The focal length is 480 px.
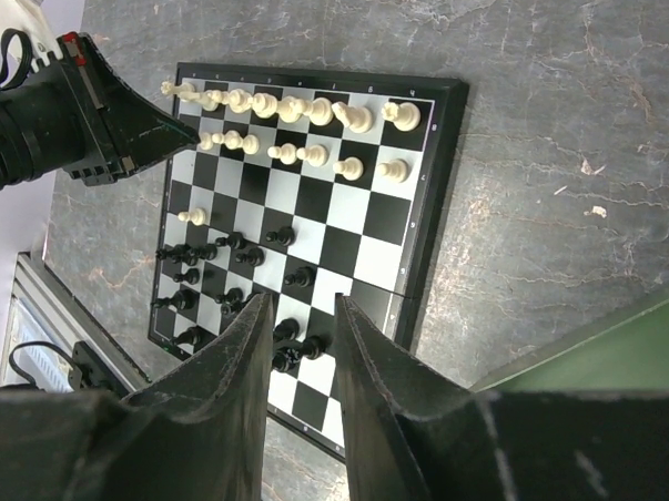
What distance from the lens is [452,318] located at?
32.6cm

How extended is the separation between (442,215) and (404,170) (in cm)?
4.0

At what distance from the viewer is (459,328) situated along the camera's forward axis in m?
0.323

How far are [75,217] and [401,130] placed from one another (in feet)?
1.573

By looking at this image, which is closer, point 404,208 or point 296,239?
point 404,208

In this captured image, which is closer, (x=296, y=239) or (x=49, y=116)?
(x=49, y=116)

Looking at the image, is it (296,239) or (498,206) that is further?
(296,239)

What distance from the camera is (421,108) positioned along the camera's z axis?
0.310 m

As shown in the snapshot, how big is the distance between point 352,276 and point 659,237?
0.602 feet

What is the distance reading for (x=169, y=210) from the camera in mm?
466

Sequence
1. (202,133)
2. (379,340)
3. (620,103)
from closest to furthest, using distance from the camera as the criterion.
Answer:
(379,340), (620,103), (202,133)

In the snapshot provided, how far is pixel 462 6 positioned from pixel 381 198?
13.3 centimetres

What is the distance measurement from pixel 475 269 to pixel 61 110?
288mm

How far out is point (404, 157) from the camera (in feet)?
1.047

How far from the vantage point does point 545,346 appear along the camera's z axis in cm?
29.3

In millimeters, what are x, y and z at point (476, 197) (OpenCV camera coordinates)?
(91, -34, 311)

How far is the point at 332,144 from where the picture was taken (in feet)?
1.150

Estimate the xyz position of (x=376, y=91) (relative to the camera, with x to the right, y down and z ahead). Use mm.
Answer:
(28, -108, 326)

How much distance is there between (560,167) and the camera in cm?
28.2

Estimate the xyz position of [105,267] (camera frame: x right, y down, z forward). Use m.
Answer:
(-0.280, 0.021, 0.570)

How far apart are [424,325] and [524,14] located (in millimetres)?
205

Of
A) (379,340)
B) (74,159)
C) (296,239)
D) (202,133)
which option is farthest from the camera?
(202,133)

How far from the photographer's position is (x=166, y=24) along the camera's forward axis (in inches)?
18.66
